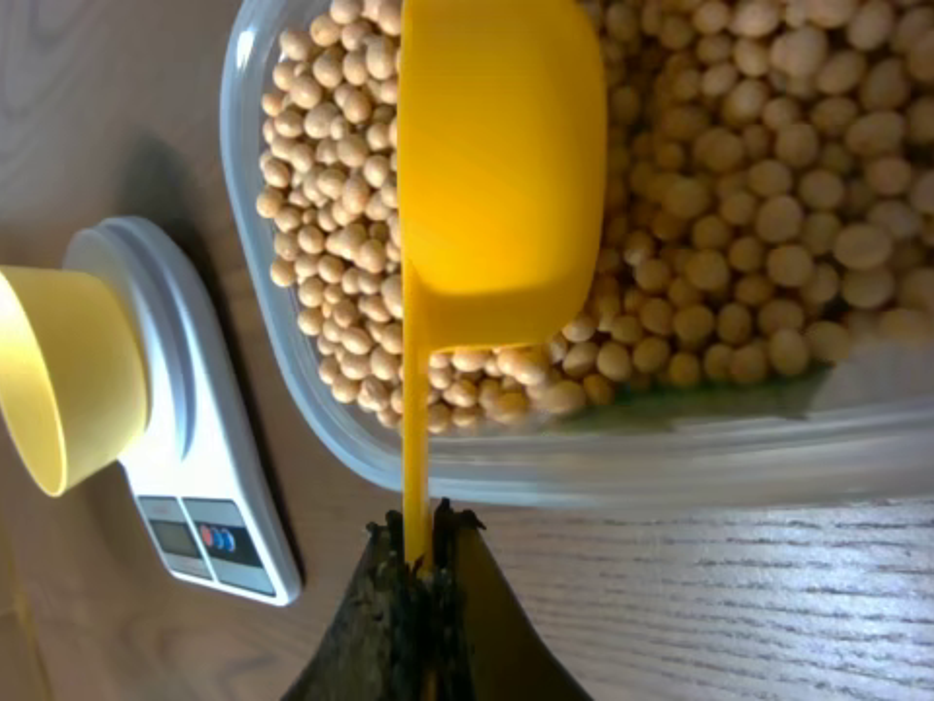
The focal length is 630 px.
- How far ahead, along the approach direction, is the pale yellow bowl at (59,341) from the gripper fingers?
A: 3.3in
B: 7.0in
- B
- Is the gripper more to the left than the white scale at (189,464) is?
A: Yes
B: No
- B
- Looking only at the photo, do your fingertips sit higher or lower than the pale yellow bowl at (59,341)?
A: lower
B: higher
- A
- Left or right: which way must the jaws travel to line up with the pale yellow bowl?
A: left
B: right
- A
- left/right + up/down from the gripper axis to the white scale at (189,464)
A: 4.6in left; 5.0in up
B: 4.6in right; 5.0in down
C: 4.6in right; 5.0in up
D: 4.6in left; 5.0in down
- D
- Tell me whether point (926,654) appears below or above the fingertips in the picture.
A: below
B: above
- A
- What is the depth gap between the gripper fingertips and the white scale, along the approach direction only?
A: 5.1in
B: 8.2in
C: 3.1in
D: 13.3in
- B
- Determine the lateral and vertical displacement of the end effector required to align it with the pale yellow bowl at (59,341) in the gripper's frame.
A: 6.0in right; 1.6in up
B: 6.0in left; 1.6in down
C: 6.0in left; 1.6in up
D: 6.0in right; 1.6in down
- B
